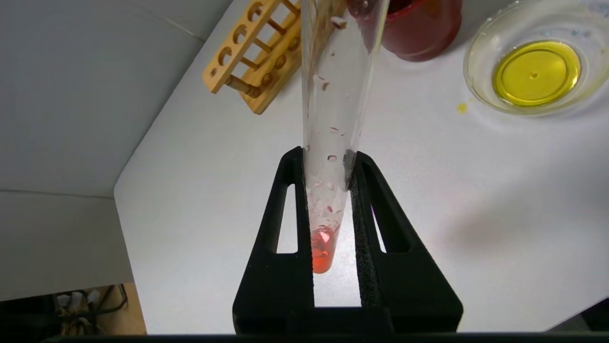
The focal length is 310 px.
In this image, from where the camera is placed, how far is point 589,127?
22.7 centimetres

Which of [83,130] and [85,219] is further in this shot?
[85,219]

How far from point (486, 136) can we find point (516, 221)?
75mm

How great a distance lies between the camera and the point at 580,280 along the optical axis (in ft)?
0.703

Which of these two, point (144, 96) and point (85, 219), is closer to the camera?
point (144, 96)

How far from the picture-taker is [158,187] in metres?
0.571

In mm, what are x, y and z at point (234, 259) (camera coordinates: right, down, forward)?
(-91, 124, 419)

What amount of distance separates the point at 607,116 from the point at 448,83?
0.117 metres

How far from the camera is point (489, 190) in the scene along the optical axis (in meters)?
0.256

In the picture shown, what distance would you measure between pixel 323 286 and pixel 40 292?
88.8 centimetres

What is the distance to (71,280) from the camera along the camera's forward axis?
0.841 metres

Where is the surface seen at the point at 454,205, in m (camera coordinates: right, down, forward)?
(0.135, 0.032, 0.271)

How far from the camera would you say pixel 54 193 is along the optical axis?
609 millimetres

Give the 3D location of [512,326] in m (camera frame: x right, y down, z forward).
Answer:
(0.161, 0.119, 0.231)

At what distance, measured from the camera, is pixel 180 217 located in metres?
0.513

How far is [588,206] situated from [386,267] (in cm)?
23.4

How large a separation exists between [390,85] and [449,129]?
0.262ft

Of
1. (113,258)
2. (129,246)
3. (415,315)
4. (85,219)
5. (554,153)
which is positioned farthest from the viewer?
(113,258)

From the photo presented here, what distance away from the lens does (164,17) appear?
50.2cm

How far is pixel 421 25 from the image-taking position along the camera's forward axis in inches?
9.91

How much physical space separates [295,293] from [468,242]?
0.239 metres

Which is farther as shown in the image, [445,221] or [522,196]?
[445,221]

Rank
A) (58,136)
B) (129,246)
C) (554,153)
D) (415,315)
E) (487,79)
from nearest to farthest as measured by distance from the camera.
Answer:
(415,315) < (554,153) < (487,79) < (58,136) < (129,246)
